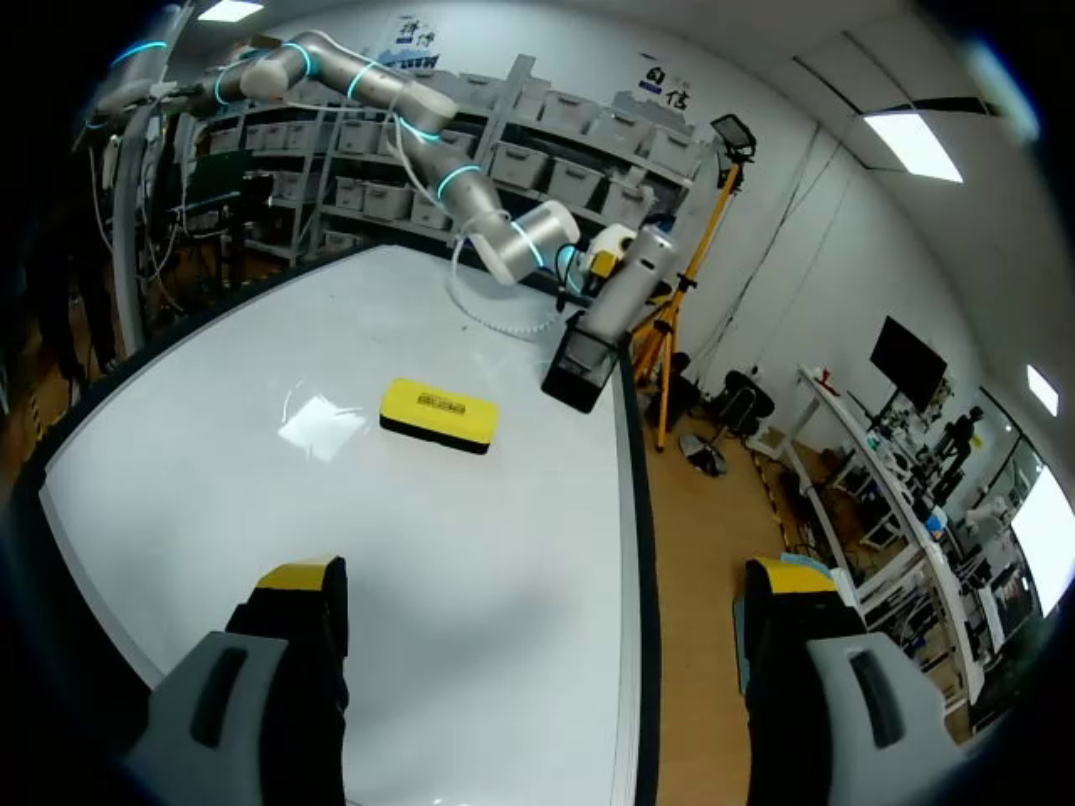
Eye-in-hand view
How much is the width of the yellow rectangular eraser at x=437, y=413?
4.8 centimetres

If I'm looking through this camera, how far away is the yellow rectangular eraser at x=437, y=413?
31.3 centimetres

